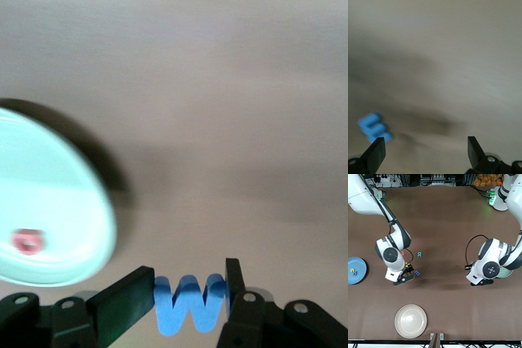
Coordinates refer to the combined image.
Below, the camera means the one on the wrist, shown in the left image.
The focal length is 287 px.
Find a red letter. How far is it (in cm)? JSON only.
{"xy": [28, 241], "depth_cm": 30.5}
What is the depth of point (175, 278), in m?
0.321
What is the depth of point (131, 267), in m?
0.319
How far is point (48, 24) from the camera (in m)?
0.210
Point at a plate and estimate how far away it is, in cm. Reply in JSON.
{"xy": [26, 171], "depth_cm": 26.9}
